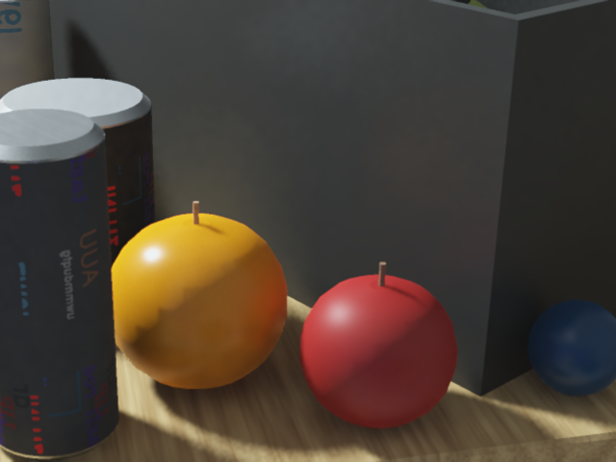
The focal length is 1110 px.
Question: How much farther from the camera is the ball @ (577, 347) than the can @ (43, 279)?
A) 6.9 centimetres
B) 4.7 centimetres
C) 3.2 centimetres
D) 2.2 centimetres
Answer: A

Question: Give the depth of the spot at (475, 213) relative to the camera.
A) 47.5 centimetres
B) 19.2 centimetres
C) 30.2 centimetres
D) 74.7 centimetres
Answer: A

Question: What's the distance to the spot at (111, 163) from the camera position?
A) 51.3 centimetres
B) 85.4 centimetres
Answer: A

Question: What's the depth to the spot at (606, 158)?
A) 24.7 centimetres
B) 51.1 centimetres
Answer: B

